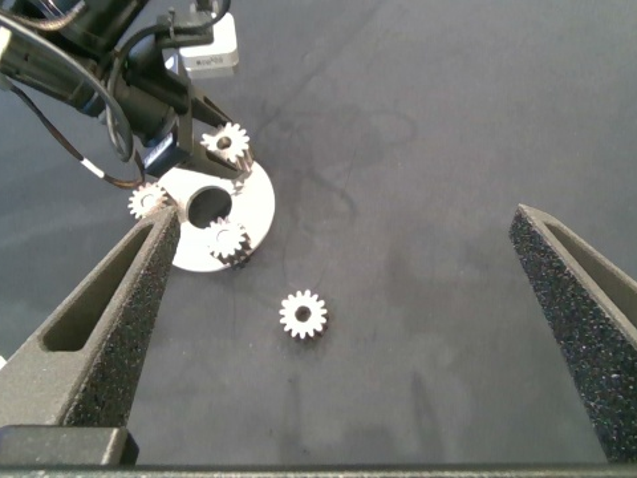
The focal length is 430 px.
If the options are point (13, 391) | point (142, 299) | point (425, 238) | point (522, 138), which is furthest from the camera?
point (522, 138)

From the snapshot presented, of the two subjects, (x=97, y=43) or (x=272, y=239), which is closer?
(x=97, y=43)

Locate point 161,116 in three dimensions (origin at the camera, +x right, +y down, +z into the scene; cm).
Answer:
(-12.1, -9.4, 32.7)

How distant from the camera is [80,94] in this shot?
0.293 metres

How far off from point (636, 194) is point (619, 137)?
2.49 inches

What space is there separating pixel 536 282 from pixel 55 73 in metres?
0.314

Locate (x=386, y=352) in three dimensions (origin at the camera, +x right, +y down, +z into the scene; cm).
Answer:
(6.0, 10.0, 38.0)

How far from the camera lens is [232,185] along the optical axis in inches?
17.83

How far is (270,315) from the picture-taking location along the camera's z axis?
1.321ft

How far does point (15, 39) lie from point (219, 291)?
252 millimetres

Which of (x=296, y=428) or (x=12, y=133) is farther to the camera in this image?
(x=12, y=133)

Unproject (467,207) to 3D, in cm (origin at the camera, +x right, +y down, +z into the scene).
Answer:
(14.4, -3.0, 42.1)

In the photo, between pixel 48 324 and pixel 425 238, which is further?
pixel 425 238

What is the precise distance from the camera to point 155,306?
0.338ft

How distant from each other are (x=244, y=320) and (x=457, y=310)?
0.194 meters

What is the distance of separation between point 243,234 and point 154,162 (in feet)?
0.370

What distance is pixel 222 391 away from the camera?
1.255 ft

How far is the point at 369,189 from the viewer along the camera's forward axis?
44.0 cm

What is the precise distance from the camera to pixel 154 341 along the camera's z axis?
0.406 metres

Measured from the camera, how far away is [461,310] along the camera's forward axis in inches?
15.24

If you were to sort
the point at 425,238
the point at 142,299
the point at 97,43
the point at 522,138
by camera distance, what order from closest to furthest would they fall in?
the point at 142,299 → the point at 97,43 → the point at 425,238 → the point at 522,138

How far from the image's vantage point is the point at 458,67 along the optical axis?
1.586ft

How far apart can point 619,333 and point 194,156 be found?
1.082 feet
